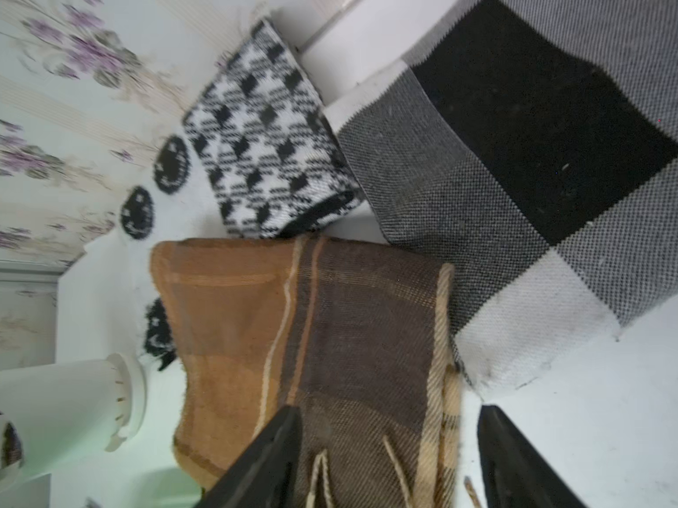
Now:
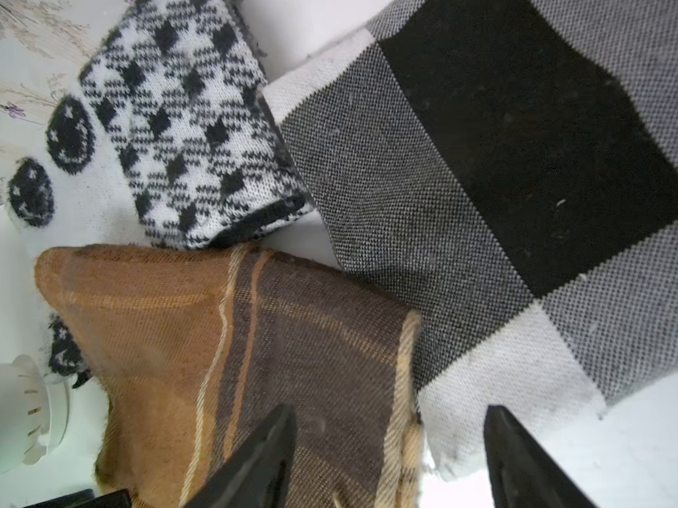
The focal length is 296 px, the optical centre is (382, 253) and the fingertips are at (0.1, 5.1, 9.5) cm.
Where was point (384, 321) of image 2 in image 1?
[424, 271]
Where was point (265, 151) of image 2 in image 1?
[323, 157]
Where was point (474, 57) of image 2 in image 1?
[487, 68]
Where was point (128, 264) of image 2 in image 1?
[218, 249]
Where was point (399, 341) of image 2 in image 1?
[437, 285]
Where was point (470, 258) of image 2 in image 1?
[493, 222]
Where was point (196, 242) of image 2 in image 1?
[269, 232]
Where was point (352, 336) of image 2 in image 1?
[398, 288]
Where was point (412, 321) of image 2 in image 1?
[447, 268]
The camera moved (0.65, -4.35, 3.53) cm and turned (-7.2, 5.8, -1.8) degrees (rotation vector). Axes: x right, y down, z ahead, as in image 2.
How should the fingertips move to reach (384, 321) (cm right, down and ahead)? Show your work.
Same point in image 1: (424, 271)
Lens distortion: small
With the camera's turn undone = (424, 271) rotated by (7.2, -5.8, 1.8) degrees = (394, 235)
Shift in y = 235 - 321 = -86 px
Pixels from centre = 235 - 253 = -18 px
Depth = (focal length * move down - pixels from centre * move ahead) / shift = (296 * (-4.35) - (-18) * 3.53) / (-86) = (-1287.6 - (-63.54)) / (-86) = -1224.06 / (-86) = 14.2 cm
Right of the camera: about 0.1 cm
Down from the camera: about 3.1 cm
Offset = (right, down, depth) - fingertips = (0.1, 3.1, 14.2) - (0.1, 5.1, 9.5) = (0.0, -2.0, 4.7) cm
Between the fingers? no
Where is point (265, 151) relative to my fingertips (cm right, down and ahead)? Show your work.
Same point in image 1: (323, 157)
Lens distortion: small
With the camera's turn undone = (323, 157) rotated by (7.2, -5.8, 1.8) degrees = (291, 108)
Shift in y = 108 - 151 = -43 px
Pixels from centre = 108 - 253 = -145 px
Depth = (focal length * move down - pixels from centre * move ahead) / shift = (296 * (-4.35) - (-145) * 3.53) / (-43) = (-1287.6 - (-511.85)) / (-43) = -775.75 / (-43) = 18.0 cm
Right of the camera: about -7.2 cm
Down from the camera: about -5.8 cm
Offset = (right, down, depth) - fingertips = (-7.2, -5.8, 18.0) - (0.1, 5.1, 9.5) = (-7.3, -10.9, 8.5) cm
Between the fingers? no
